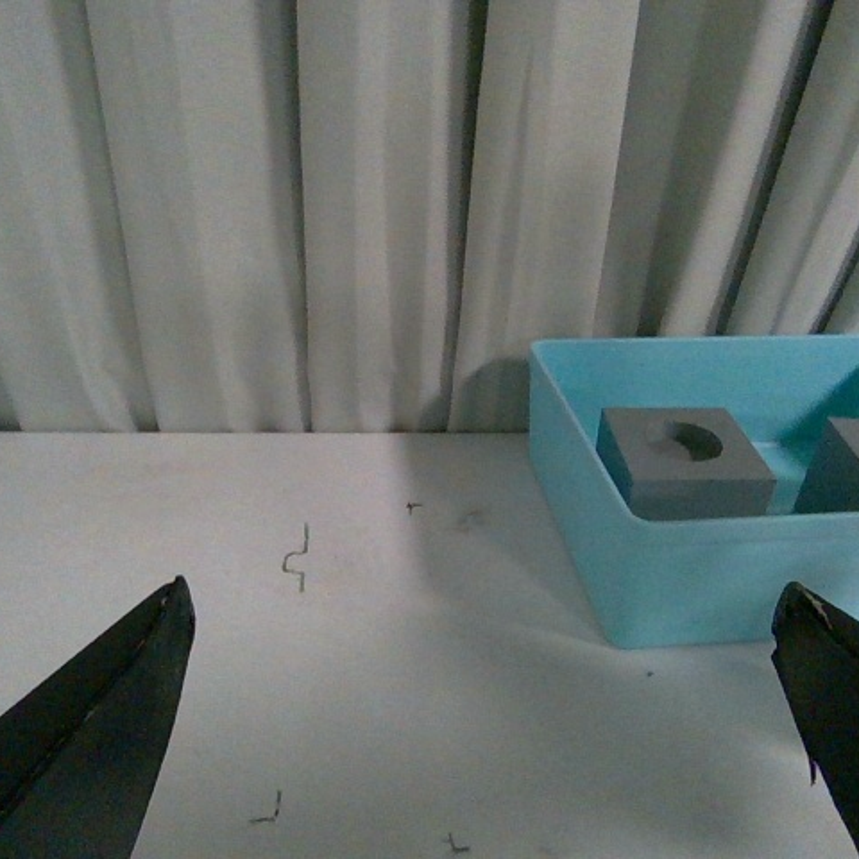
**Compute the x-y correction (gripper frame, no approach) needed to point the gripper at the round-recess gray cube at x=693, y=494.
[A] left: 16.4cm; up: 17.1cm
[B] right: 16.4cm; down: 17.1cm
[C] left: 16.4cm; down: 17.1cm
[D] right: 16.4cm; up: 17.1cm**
B

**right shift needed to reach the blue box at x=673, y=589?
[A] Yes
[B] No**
A

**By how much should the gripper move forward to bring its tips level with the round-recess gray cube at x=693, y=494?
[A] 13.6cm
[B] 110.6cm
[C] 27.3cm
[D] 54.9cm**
C

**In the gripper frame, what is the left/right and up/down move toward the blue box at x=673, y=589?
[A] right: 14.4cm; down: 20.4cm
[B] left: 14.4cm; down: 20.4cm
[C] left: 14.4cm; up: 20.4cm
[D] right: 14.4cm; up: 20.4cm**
A

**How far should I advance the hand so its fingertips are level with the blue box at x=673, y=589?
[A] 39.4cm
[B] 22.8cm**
B

